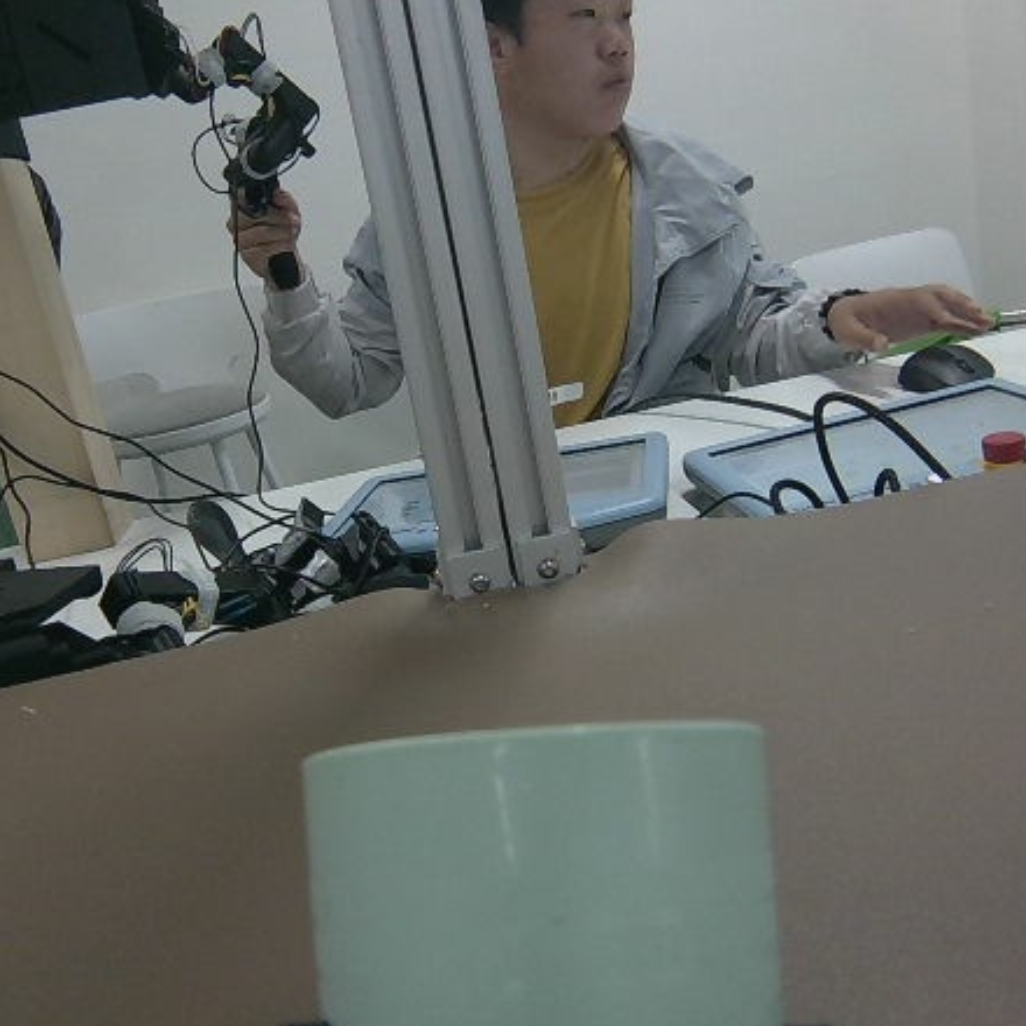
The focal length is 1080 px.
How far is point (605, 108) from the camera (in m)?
1.205
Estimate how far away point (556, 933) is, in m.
0.119
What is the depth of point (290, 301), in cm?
131.6
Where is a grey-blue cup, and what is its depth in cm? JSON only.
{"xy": [530, 884], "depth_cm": 12.0}
